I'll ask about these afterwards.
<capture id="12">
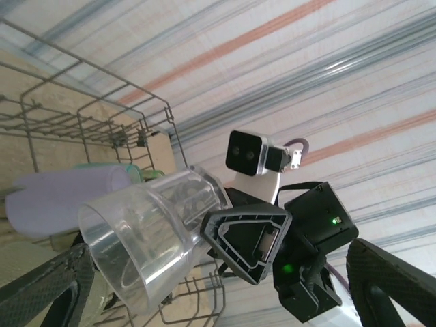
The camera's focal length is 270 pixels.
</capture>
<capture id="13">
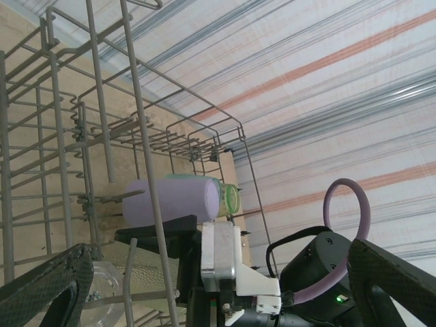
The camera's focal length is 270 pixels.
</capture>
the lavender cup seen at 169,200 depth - 38.9 centimetres
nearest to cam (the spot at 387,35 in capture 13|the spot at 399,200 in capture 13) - The spot at 387,35 in capture 13
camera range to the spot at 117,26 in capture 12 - 52.1 centimetres
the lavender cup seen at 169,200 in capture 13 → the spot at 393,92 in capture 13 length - 82.8 centimetres
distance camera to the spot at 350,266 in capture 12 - 9.3 centimetres
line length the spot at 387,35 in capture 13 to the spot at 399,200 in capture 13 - 47.3 centimetres
